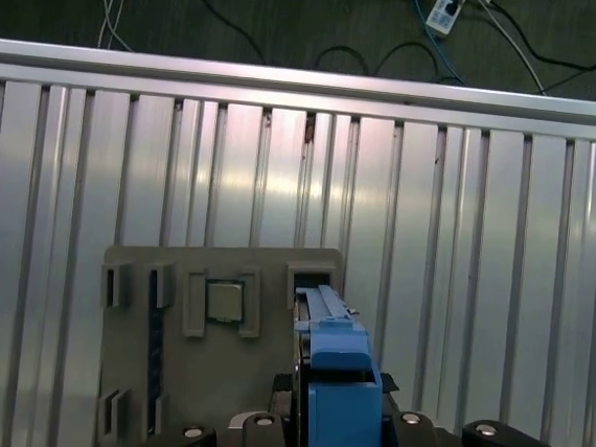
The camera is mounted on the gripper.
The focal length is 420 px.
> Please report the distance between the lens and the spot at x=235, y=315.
Close to 0.347 m.
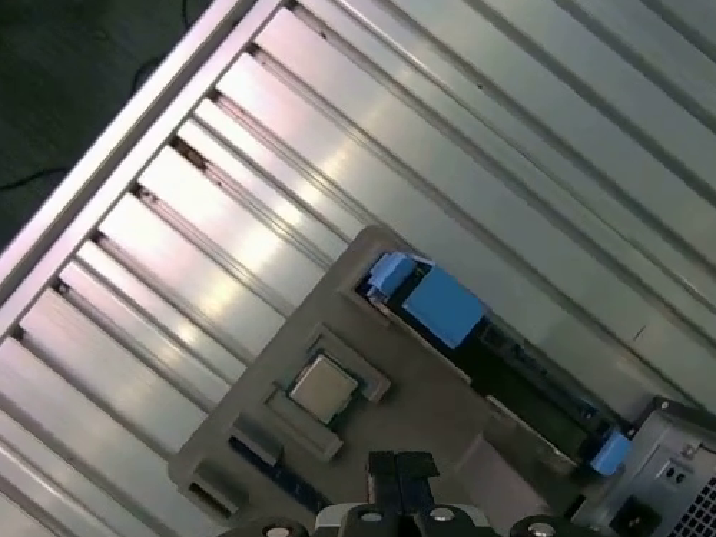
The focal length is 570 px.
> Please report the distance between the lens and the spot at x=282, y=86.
Close to 0.373 m.
